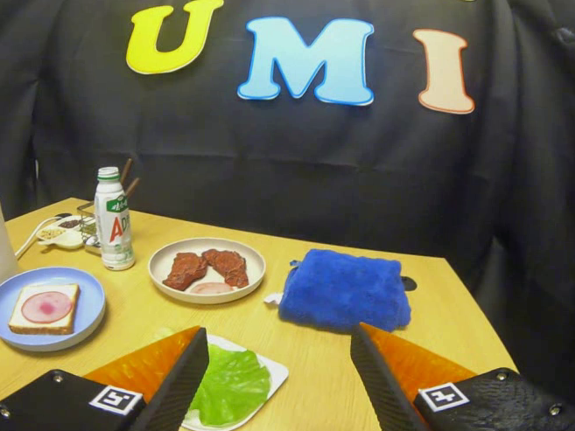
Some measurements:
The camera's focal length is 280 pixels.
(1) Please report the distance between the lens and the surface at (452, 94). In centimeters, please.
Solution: Somewhere near 50.4 cm.
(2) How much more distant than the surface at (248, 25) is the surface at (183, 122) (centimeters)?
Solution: Roughly 13.3 cm farther from the camera.
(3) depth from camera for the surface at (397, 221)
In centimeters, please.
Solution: Roughly 68.2 cm.
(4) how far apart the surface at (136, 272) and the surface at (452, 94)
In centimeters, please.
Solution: Approximately 78.6 cm.
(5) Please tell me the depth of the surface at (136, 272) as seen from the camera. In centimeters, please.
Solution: It's roughly 45.6 cm from the lens.
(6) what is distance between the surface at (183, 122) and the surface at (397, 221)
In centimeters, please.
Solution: Roughly 63.5 cm in a straight line.
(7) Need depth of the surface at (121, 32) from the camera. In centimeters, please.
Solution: I'd say 57.1 cm.
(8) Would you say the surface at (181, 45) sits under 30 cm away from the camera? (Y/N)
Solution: N
